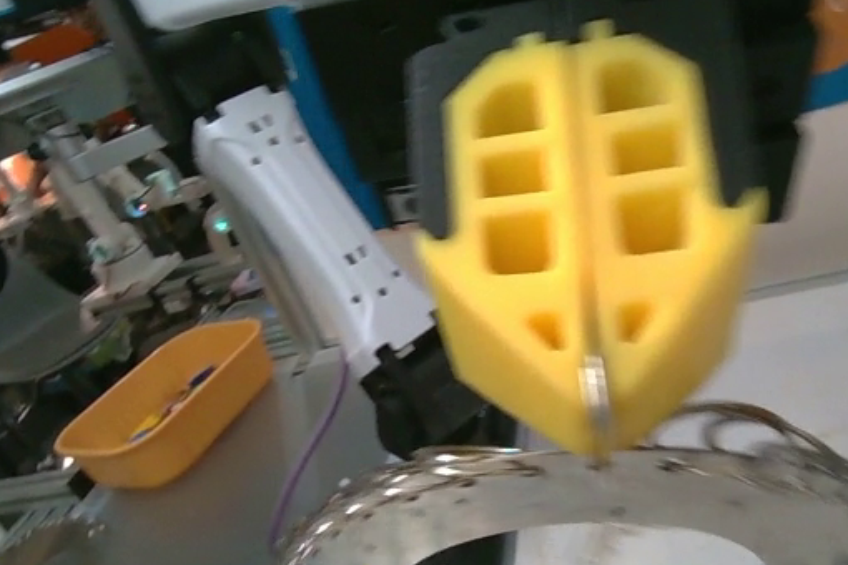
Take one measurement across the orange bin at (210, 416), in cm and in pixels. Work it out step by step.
True size: about 23.7 cm
Opposite edges: (92, 476), (262, 335)
Size in the image = sqrt((262 - 92)^2 + (476 - 335)^2) = 221 px
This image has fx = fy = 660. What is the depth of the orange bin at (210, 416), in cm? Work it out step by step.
Depth = focal length * true size / size in the image = 660 * 23.7 / 221 = 70.8 cm
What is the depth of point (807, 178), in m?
0.64
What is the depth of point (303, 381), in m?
0.78
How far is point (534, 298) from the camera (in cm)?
9.4
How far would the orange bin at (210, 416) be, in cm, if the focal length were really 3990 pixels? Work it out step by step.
Depth = focal length * true size / size in the image = 3990 * 23.7 / 221 = 427.9 cm
